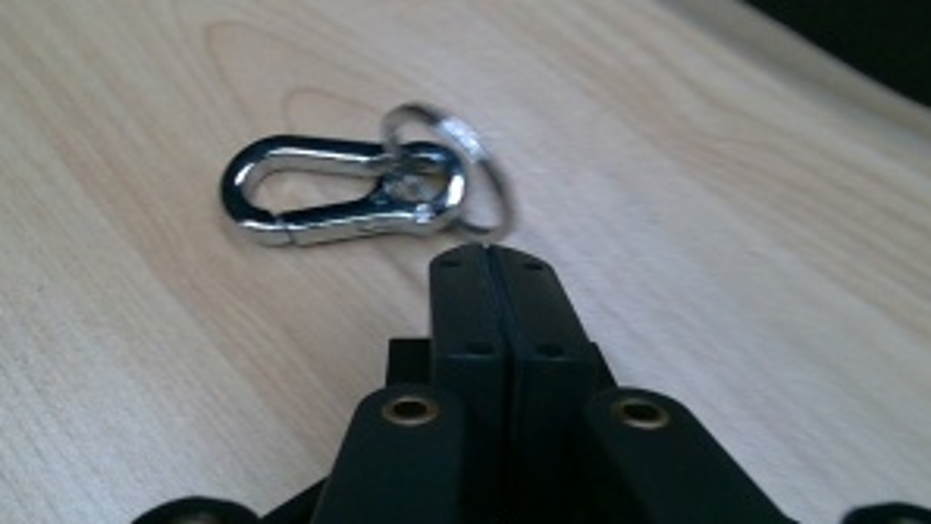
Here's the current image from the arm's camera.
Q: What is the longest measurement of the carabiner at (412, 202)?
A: 1.9 inches
